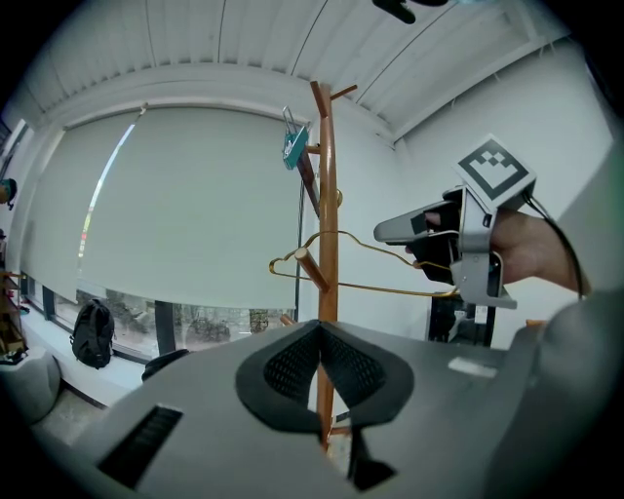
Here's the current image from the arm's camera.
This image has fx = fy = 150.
Prompt: Please verify whether the lens is less than 50 centimeters from point column 261, row 210.
Response: nope

Prompt: Please verify whether the lens is less than 56 centimeters from point column 432, row 140.
Response: nope

Prompt: Please verify whether the lens is less than 240 centimeters from point column 347, row 188.
Response: yep

Prompt: Please verify whether the lens is less than 50 centimeters from point column 306, row 225.
Response: nope

Prompt: Please verify whether the lens is less than 140 centimeters from point column 223, row 184.
Response: yep

